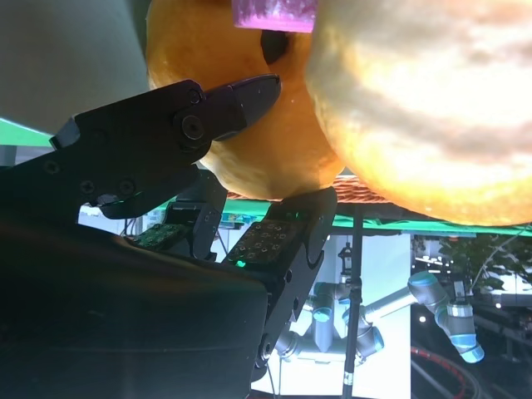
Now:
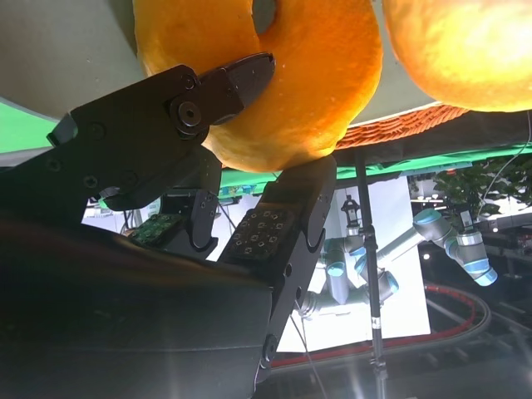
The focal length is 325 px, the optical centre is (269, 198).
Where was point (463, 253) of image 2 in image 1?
[451, 324]
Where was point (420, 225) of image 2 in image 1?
[414, 286]
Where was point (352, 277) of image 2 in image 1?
[339, 325]
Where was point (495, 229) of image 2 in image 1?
[498, 305]
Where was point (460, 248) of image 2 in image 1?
[449, 318]
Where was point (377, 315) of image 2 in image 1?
[351, 371]
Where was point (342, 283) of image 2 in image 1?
[326, 329]
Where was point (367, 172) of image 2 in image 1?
[365, 225]
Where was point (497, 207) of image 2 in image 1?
[501, 282]
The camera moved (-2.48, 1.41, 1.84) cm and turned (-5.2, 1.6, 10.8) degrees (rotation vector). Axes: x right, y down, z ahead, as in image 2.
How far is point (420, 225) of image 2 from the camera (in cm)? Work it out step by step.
Same point in image 1: (414, 286)
Lens distortion: small
With the camera's turn undone = (414, 286) rotated by (5.2, -1.6, -10.8) degrees = (412, 227)
Shift in x = 412 - 420 = -8 px, too small to triangulate
Depth by eye ≈ 137.1 cm
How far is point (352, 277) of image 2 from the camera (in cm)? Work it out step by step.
Same point in image 1: (339, 325)
Lens distortion: small
With the camera's turn undone = (339, 325) rotated by (5.2, -1.6, -10.8) degrees = (347, 278)
Shift in x = 347 - 352 = -5 px, too small to triangulate
Depth by eye ≈ 159.2 cm
